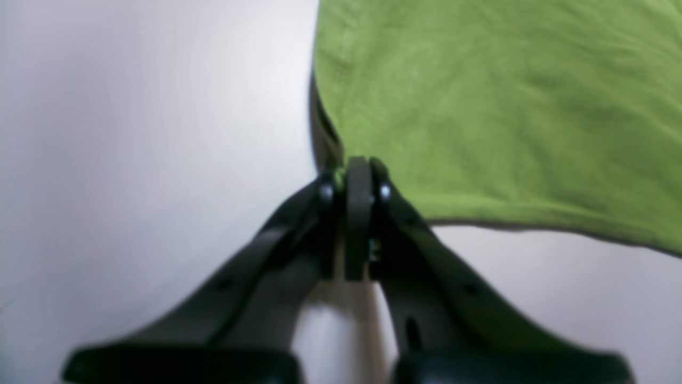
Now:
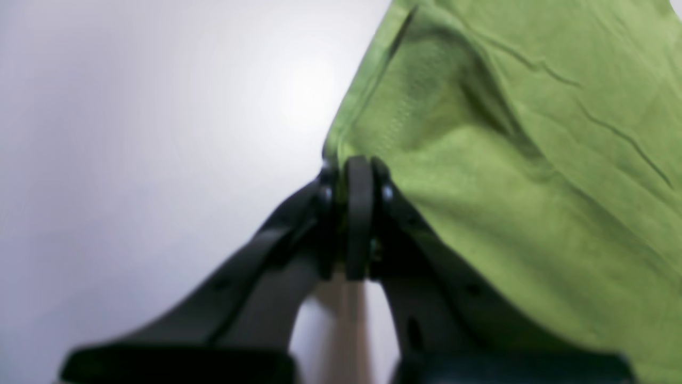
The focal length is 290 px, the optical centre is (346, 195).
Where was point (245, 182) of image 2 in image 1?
[216, 27]
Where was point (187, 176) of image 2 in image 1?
[160, 27]
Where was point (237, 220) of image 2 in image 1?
[213, 63]
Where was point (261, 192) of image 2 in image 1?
[233, 35]
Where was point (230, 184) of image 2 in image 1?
[202, 31]
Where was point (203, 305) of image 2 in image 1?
on the gripper
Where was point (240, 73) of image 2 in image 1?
out of view
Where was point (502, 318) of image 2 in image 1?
on the gripper
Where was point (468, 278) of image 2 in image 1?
on the gripper
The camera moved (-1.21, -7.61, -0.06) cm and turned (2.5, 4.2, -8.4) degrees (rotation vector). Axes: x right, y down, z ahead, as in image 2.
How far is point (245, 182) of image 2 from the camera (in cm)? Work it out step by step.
Same point in image 1: (216, 27)
Lens distortion: small
Corrected for the turn = (216, 27) rotated by (-2.5, -4.2, 8.4) degrees = (219, 20)
Disparity in y = 20 - 182 = -162 px
Pixels from centre = 20 - 195 = -175 px
Depth = (focal length × move down - pixels from centre × move ahead) / disparity = (290 × (-7.61) - (-175) × (-0.06)) / (-162) = (-2206.9 - 10.5) / (-162) = -2217.4 / (-162) = 13.7 cm
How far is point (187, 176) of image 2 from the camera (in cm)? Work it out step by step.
Same point in image 1: (160, 27)
Lens distortion: small
Corrected for the turn = (160, 27) rotated by (-2.5, -4.2, 8.4) degrees = (161, 9)
Disparity in y = 9 - 176 = -167 px
Pixels from centre = 9 - 195 = -186 px
Depth = (focal length × move down - pixels from centre × move ahead) / disparity = (290 × (-7.61) - (-186) × (-0.06)) / (-167) = (-2206.9 - 11.16) / (-167) = -2218.06 / (-167) = 13.3 cm
